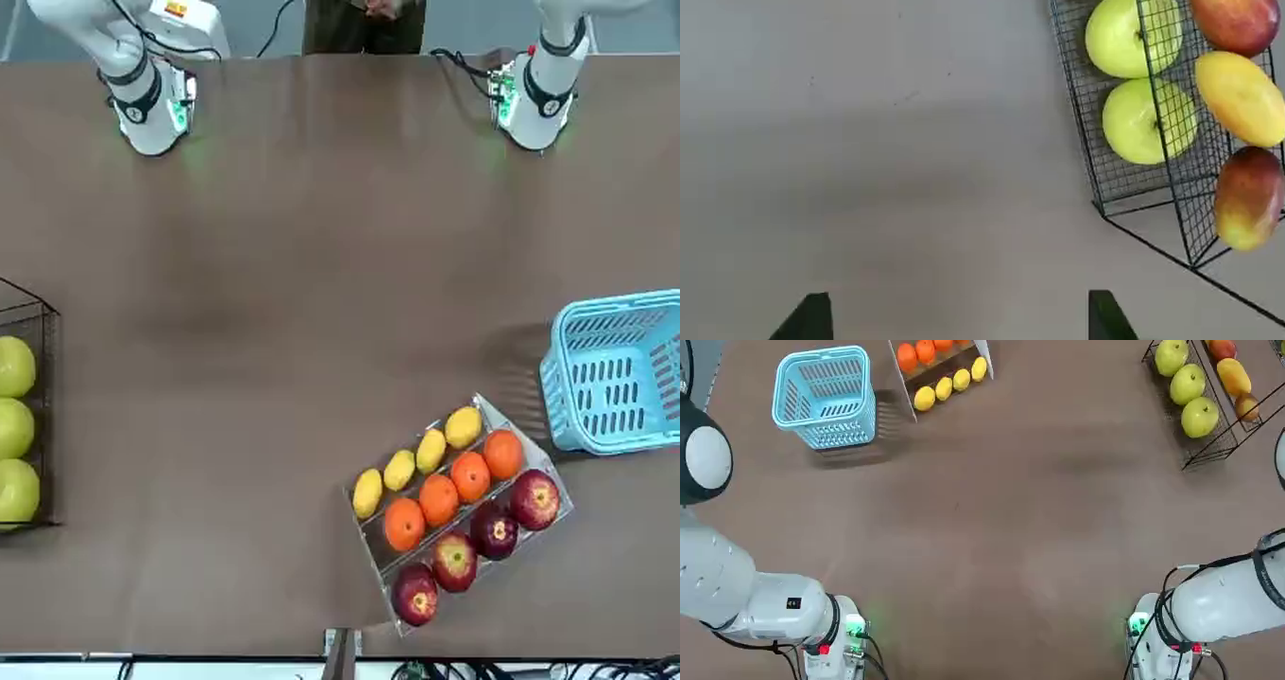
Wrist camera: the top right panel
- tool tip to the mangoes at (1242,98): 342 millimeters.
